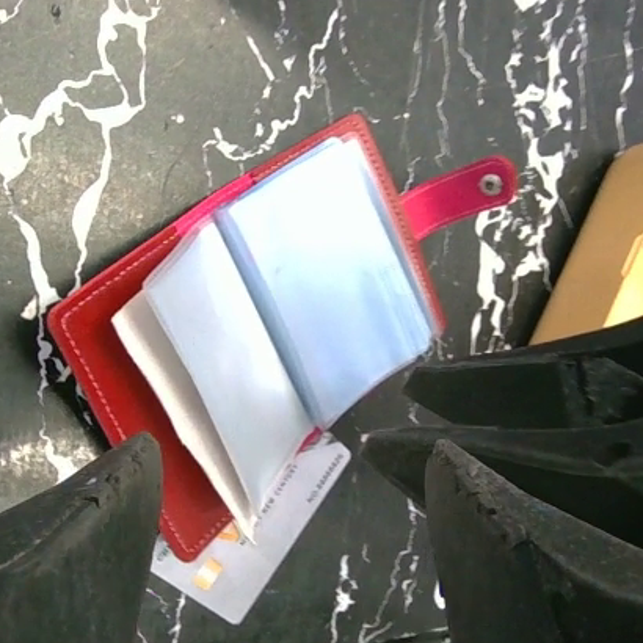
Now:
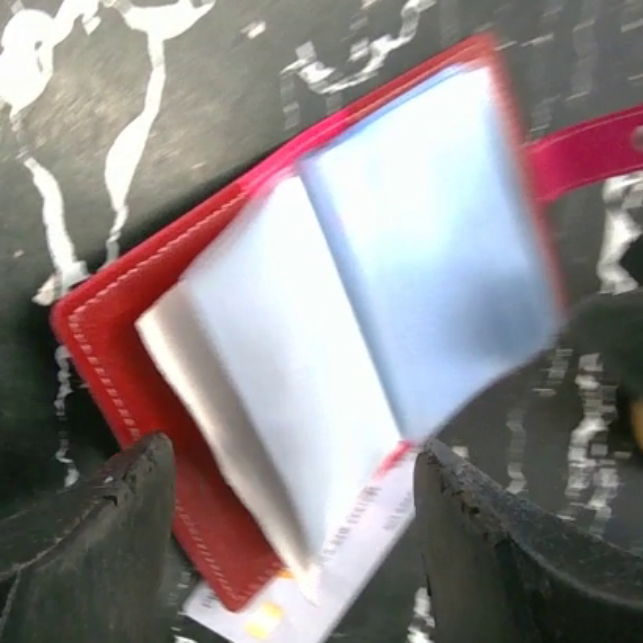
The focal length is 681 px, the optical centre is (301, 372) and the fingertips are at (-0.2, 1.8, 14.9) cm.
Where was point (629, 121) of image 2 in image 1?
[475, 173]
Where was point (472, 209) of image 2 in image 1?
[356, 246]
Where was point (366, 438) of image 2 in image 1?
[286, 425]
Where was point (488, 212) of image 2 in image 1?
[370, 248]
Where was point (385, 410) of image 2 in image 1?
[297, 402]
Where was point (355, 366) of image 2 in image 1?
[271, 368]
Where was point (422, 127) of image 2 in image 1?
[310, 184]
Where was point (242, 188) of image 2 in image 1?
[176, 229]
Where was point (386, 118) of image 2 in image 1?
[281, 178]
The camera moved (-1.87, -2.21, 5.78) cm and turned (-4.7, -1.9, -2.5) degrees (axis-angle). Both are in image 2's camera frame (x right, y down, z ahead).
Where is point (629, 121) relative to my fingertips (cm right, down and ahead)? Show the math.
Same point in image 1: (475, 173)
Lens distortion: small
Without the rotation = (475, 173) rotated by (4.7, 1.9, 2.5) degrees = (515, 117)
Parallax in x = 515 - 629 = -114 px
Pixels from centre = 515 - 301 = 214 px
Depth = (focal length · move right - pixels from centre · move ahead) / parallax = (681 · (-1.87) - 214 · 5.78) / (-114) = (-1273.47 - 1236.92) / (-114) = -2510.39 / (-114) = 22.0 cm
Right of the camera = (x - centre x) · depth / focal length = (629 - 301) · 22.0 / 681 = 10.6 cm
Down from the camera = (y - centre y) · depth / focal length = (121 - 372) · 22.0 / 681 = -8.1 cm
From the fingertips = (right, down, depth) - fingertips = (10.6, -8.1, 22.0) - (-0.2, 1.8, 14.9) = (10.8, -9.9, 7.1) cm
Is that point where the fingertips would close? no
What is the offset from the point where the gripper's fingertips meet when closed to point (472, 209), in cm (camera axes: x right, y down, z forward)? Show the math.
Same point in image 1: (356, 246)
Lens distortion: small
Without the rotation = (356, 246) rotated by (4.7, 1.9, 2.5) degrees = (387, 190)
Parallax in x = 387 - 472 = -85 px
Pixels from centre = 387 - 301 = 86 px
Depth = (focal length · move right - pixels from centre · move ahead) / parallax = (681 · (-1.87) - 86 · 5.78) / (-85) = (-1273.47 - 497.08) / (-85) = -1770.55 / (-85) = 20.8 cm
Right of the camera = (x - centre x) · depth / focal length = (472 - 301) · 20.8 / 681 = 5.2 cm
Down from the camera = (y - centre y) · depth / focal length = (209 - 372) · 20.8 / 681 = -5.0 cm
From the fingertips = (right, down, depth) - fingertips = (5.2, -5.0, 20.8) - (-0.2, 1.8, 14.9) = (5.4, -6.8, 5.9) cm
Is that point where the fingertips would close? no
